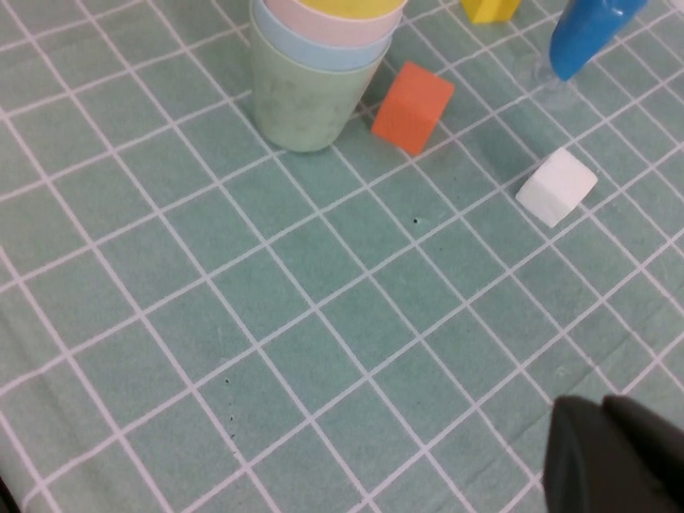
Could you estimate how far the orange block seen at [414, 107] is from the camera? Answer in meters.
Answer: 0.409m
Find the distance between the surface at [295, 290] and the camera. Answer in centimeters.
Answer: 37.1cm
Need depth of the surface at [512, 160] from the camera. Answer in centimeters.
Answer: 44.6cm
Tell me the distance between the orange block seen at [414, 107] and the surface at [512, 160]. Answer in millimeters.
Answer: 86mm
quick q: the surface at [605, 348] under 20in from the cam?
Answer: yep
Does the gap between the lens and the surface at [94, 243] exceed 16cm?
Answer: yep
